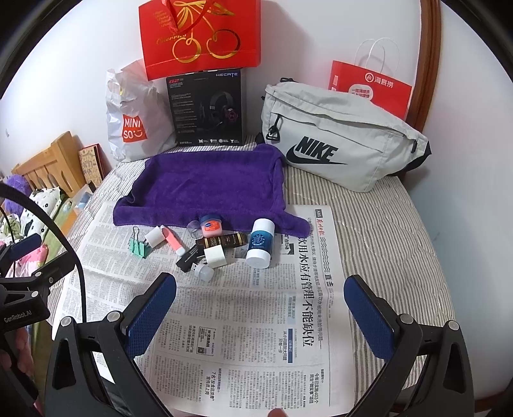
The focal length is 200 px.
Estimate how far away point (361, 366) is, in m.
0.188
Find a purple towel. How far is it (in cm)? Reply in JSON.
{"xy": [239, 186], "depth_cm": 42.2}
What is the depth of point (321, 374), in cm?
18.8
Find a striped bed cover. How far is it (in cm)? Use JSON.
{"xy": [385, 245], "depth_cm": 32.5}
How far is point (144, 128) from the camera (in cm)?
42.6
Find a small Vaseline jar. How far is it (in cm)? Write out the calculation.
Pixel: (211, 223)
Opposite edges: (209, 214), (213, 236)
Size in the image = sqrt((213 - 209)**2 + (236 - 214)**2) = 22 px
True size ~ 3.7 cm
Depth = focal length * true size / size in the image = 200 * 3.7 / 22 = 33.6 cm
